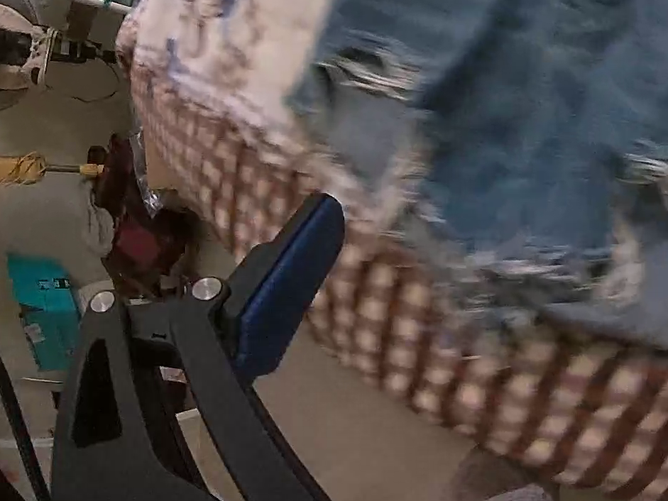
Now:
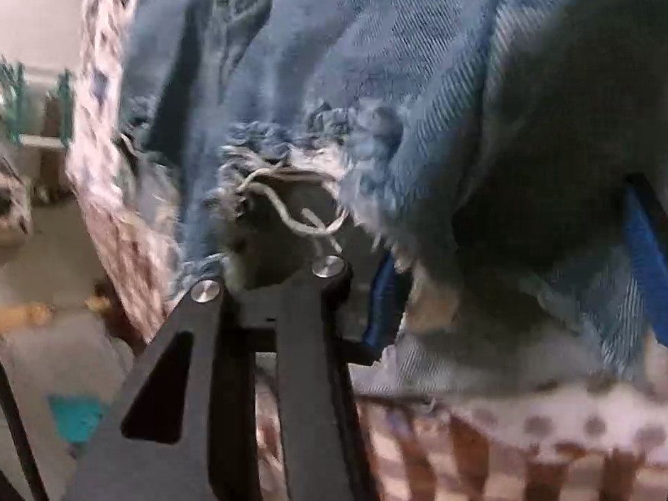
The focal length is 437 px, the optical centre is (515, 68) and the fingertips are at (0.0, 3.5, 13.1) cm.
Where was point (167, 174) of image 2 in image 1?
[419, 129]
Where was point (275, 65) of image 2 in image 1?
[656, 93]
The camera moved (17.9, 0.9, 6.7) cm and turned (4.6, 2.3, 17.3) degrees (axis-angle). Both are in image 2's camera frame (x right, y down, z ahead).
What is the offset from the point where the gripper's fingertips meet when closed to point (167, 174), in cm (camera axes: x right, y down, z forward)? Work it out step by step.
In image 1: (419, 129)
Lens distortion: too large to triangulate
Estimated depth ≈ 20.5 cm
Right of the camera ≈ -22.1 cm
Down from the camera ≈ 6.7 cm
Offset = (right, down, depth) − fingertips = (-22.1, 6.7, 20.5) − (0.0, 3.5, 13.1) = (-22.1, 3.2, 7.4) cm
If I closed now, would that point be between the fingertips? no
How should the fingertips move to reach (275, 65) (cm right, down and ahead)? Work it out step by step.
In image 1: (656, 93)
Lens distortion: too large to triangulate
Estimated depth ≈ 16.3 cm
Right of the camera ≈ -10.0 cm
Down from the camera ≈ -0.1 cm
Offset = (right, down, depth) − fingertips = (-10.0, -0.1, 16.3) − (0.0, 3.5, 13.1) = (-10.0, -3.6, 3.2) cm
If I closed now, would that point be between the fingertips? no
